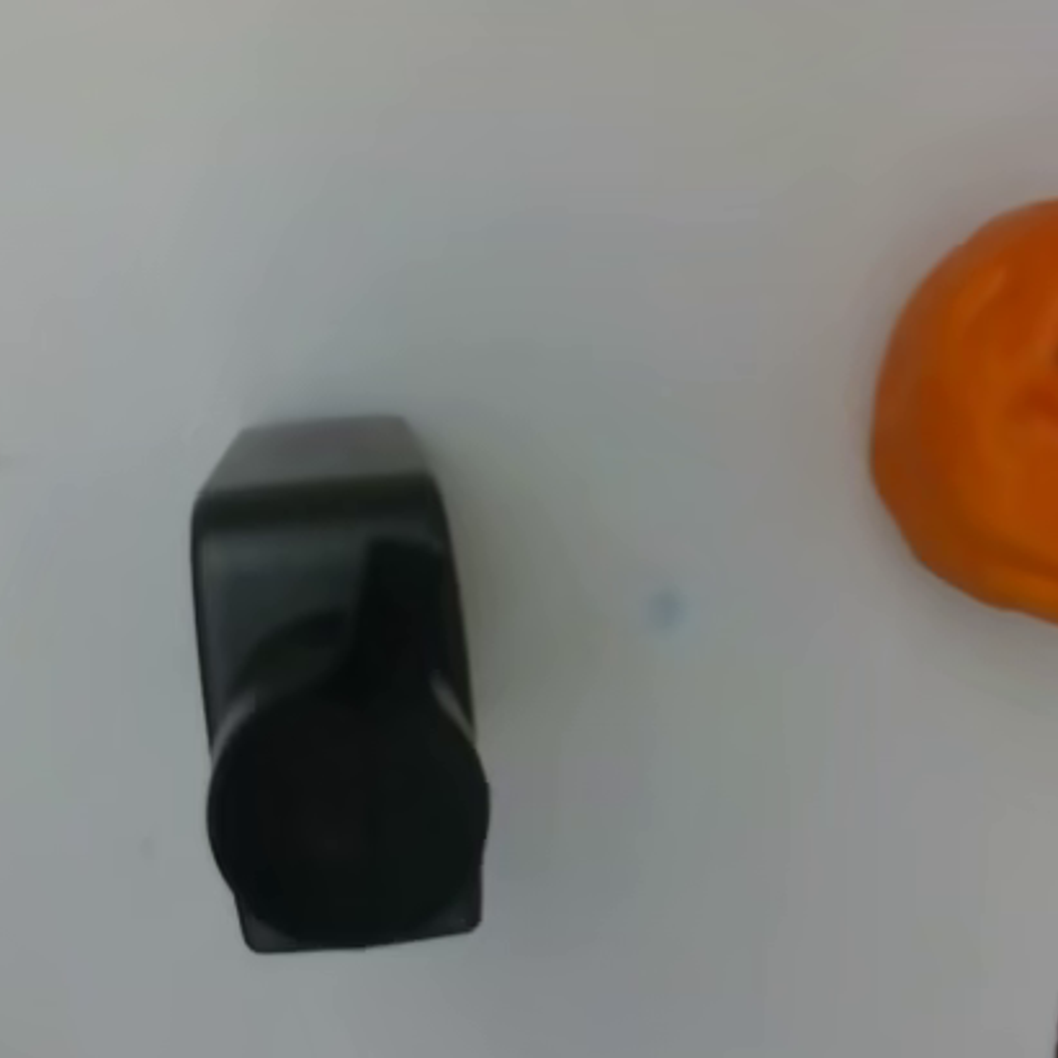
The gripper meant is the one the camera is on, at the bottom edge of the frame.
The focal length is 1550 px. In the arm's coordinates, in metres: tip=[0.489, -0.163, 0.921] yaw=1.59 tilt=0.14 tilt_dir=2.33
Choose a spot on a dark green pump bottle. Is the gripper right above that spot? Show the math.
Dark green pump bottle: pixel (343, 698)
Where the gripper would land: (394, 755)
Gap right in the image ≈ -0.006 m
Gap up in the image ≈ 0.006 m
Image right, in the arm's axes = (cos(yaw), sin(yaw)) = (cos(1.59), sin(1.59)) = (-0.019, 1.000)
Image up, in the arm's axes = (-sin(yaw), cos(yaw)) = (-1.000, -0.019)
Move = gap right × image right + gap up × image up = -0.006 × (-0.019, 1.000) + 0.006 × (-1.000, -0.019) = (-0.006, -0.006) m
New position = tip + move = (0.489, -0.163) + (-0.006, -0.006) = (0.483, -0.169) m
Length of the move = √((-0.006)² + (-0.006)²) = 0.008 m
Lined up (within 0.02 m)? 0.008 < 0.02, so yes
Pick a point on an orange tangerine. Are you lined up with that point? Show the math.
Orange tangerine: pixel (1056, 410)
Where the gripper would land: (394, 755)
Gap right in the image ≈ 0.113 m
Gap up in the image ≈ 0.024 m
Image right, in the arm's axes = (cos(yaw), sin(yaw)) = (cos(1.59), sin(1.59)) = (-0.019, 1.000)
Image up, in the arm's axes = (-sin(yaw), cos(yaw)) = (-1.000, -0.019)
Move = gap right × image right + gap up × image up = 0.113 × (-0.019, 1.000) + 0.024 × (-1.000, -0.019) = (-0.026, 0.113) m
New position = tip + move = (0.489, -0.163) + (-0.026, 0.113) = (0.463, -0.050) m
Length of the move = √((-0.026)² + 0.113²) = 0.116 m
Lined up (within 0.02 m)? 0.116 ≥ 0.02, so no
